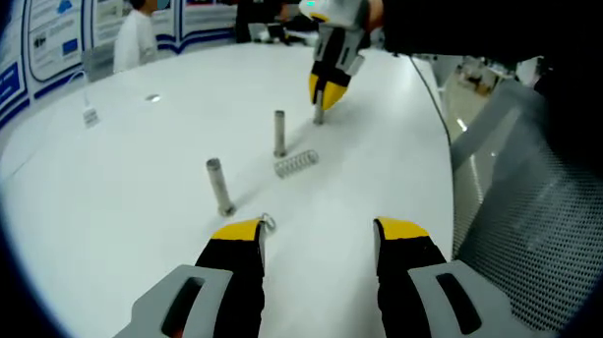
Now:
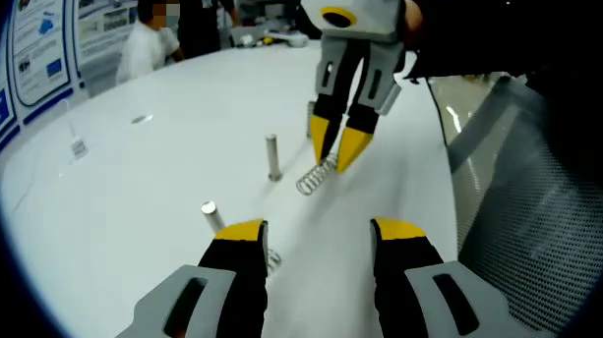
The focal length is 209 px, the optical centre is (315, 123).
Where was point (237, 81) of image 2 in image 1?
[252, 71]
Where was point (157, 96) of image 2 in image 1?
[172, 79]
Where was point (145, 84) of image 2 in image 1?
[161, 67]
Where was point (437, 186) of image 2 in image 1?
[437, 179]
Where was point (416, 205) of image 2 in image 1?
[415, 194]
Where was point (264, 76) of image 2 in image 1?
[278, 69]
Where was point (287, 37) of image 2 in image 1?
[304, 36]
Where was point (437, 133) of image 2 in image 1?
[441, 133]
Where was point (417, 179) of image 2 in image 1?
[418, 171]
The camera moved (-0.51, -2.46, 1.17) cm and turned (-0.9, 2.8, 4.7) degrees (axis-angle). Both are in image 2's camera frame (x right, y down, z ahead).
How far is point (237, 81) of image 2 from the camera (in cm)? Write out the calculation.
Match in image 1: (252, 71)
Lens distortion: small
Without the rotation = (252, 71) rotated by (0.9, -2.8, -4.7) degrees = (236, 72)
Shift in y = 72 − 81 = -9 px, too small to triangulate
Estimated depth ≈ 58.4 cm
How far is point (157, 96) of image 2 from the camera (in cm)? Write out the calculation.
Match in image 1: (172, 79)
Lens distortion: too large to triangulate
Estimated depth ≈ 47.0 cm
